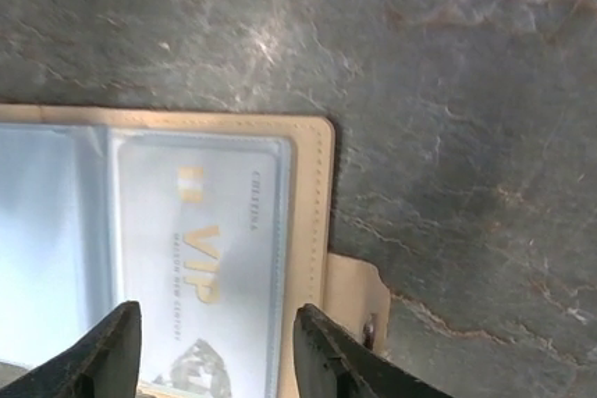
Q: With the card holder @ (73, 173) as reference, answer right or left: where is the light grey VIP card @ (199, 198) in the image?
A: right
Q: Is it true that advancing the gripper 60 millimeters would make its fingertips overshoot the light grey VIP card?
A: yep
